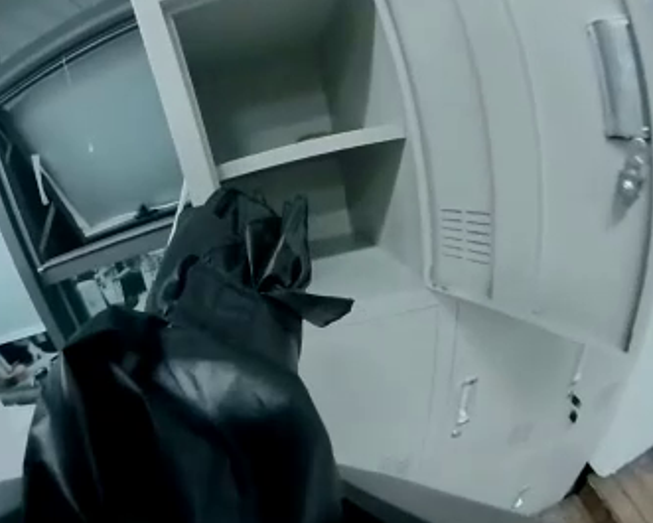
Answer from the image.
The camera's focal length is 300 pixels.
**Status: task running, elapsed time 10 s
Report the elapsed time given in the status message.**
The elapsed time is 10 s.

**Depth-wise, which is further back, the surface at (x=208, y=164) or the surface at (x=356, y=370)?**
the surface at (x=356, y=370)

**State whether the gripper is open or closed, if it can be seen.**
Can't tell; its jaws aren't clearly visible.

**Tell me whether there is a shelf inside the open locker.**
Yes, there is.

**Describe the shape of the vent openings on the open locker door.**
Thin horizontal slits

